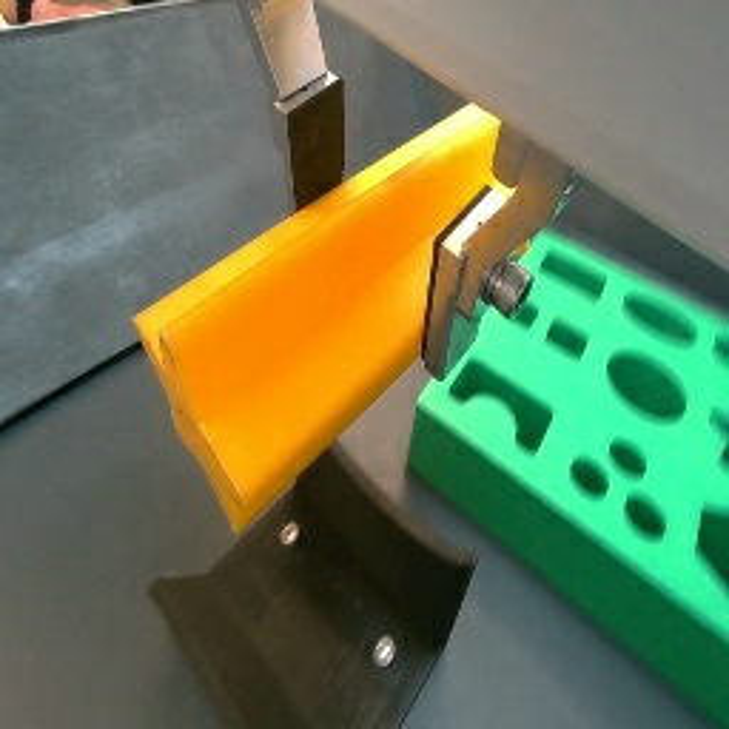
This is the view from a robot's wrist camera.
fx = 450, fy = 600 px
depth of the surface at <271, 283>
~11.9 centimetres
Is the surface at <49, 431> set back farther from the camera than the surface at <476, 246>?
Yes
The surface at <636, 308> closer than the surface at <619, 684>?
No
